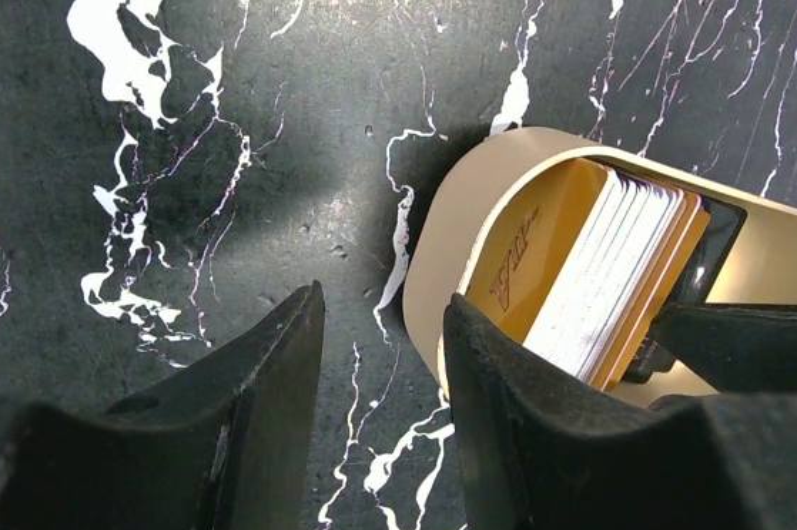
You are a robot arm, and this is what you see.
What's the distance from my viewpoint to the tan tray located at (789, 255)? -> 24.8 cm
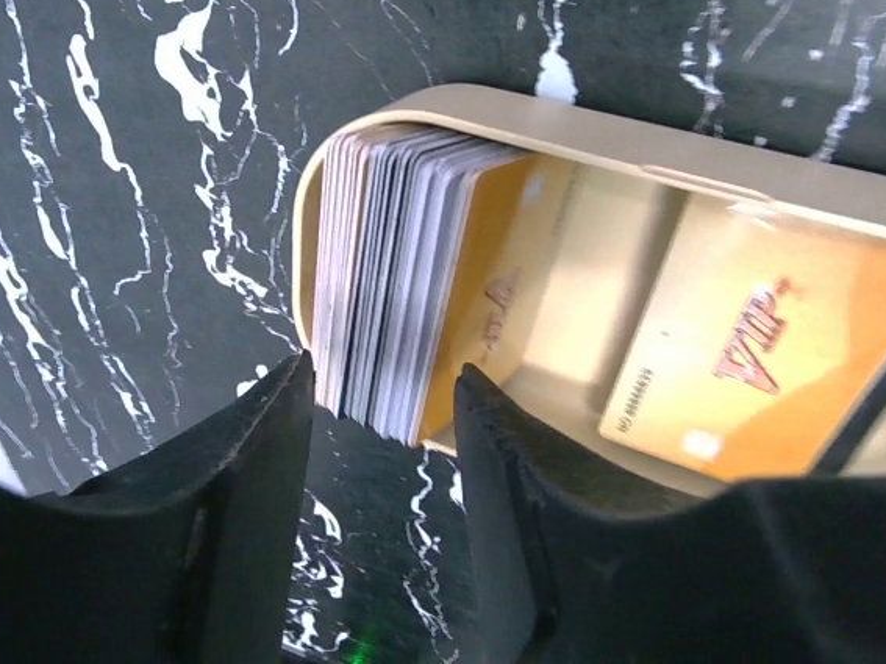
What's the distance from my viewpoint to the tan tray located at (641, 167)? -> 12.7 cm
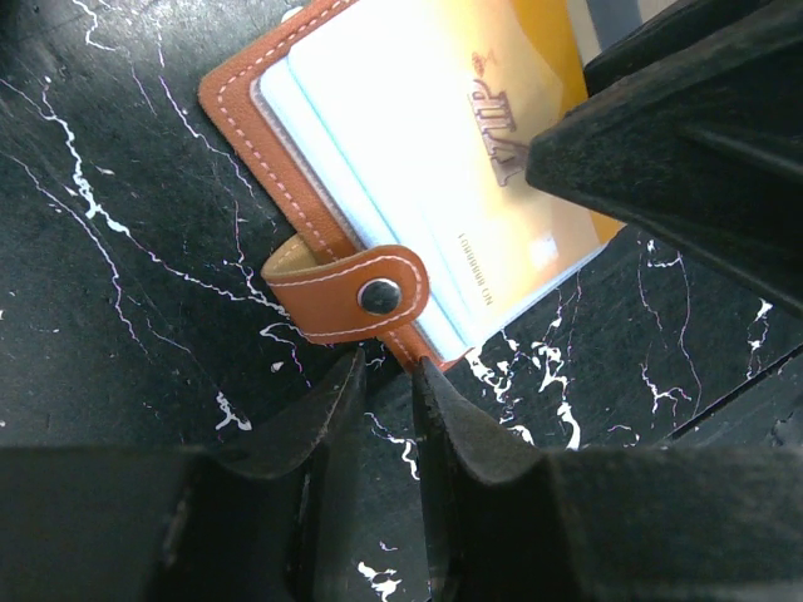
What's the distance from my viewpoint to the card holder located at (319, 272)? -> 10.9 cm
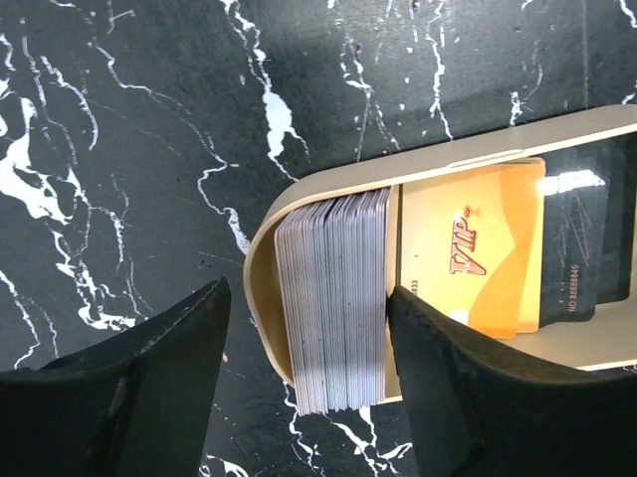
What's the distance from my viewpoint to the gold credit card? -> 16.5 cm
